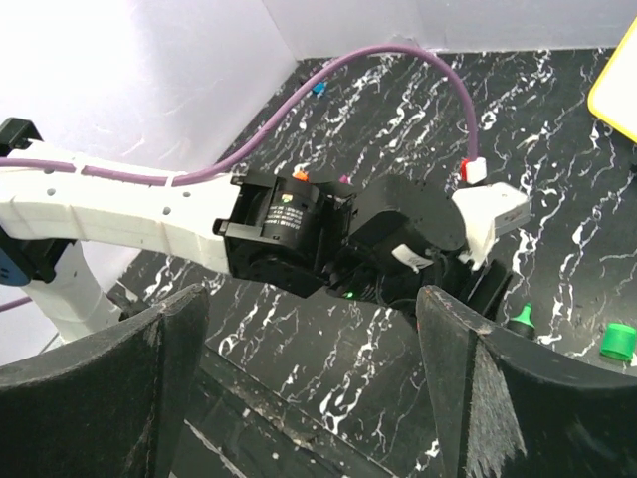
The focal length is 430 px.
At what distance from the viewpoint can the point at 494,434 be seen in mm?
79

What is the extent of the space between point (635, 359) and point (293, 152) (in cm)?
66.1

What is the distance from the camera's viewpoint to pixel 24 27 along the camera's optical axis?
72.1 cm

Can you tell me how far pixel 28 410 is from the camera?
62mm

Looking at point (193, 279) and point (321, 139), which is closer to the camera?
point (193, 279)

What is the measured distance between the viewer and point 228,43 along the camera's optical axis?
989 millimetres

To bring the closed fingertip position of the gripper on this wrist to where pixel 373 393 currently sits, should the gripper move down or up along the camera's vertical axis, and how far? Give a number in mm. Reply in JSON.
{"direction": "down", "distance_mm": 161}

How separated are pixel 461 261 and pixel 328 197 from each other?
0.123 m

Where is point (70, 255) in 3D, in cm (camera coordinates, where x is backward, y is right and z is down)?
(-43.6, -24.7, 1.6)

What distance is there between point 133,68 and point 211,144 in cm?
22.7

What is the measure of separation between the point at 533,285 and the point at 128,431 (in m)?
0.491

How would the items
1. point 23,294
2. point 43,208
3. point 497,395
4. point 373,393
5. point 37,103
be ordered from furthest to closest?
point 23,294 → point 37,103 → point 373,393 → point 43,208 → point 497,395

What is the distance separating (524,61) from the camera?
729 millimetres

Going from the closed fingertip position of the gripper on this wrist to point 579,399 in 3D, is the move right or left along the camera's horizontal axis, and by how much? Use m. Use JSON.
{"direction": "right", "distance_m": 0.035}

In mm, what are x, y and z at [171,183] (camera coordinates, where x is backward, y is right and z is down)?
(-327, -109, -41)

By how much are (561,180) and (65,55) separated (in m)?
0.831

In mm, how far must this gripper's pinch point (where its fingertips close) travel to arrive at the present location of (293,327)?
475

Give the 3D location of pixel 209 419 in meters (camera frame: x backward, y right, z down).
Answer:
(-0.585, -0.147, 0.245)

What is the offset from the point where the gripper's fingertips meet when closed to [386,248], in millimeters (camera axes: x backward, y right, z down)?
(-152, 51, -13)

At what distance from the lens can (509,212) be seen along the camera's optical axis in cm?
34.7

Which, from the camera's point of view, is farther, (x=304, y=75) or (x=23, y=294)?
(x=304, y=75)

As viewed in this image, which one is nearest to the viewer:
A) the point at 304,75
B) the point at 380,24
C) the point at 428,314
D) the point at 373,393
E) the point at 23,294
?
the point at 428,314

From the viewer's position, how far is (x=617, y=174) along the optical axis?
1.714 feet

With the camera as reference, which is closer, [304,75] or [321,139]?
[321,139]

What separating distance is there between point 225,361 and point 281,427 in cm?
14.6

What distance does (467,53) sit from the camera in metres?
0.816

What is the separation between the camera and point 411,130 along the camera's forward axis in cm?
75.0
